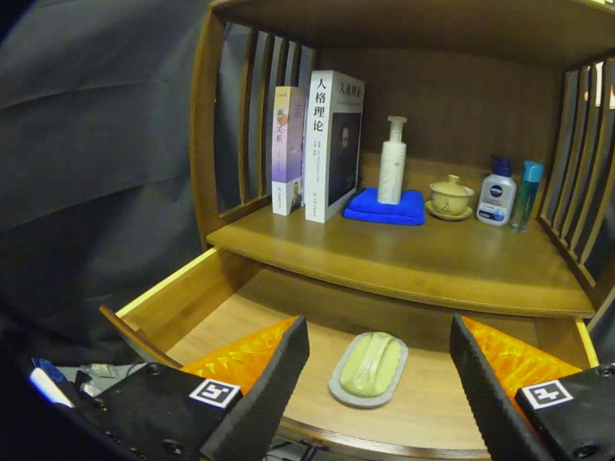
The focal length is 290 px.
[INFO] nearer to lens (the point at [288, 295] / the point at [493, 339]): The point at [493, 339]
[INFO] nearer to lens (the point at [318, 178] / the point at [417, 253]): The point at [417, 253]
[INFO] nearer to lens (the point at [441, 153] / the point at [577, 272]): The point at [577, 272]
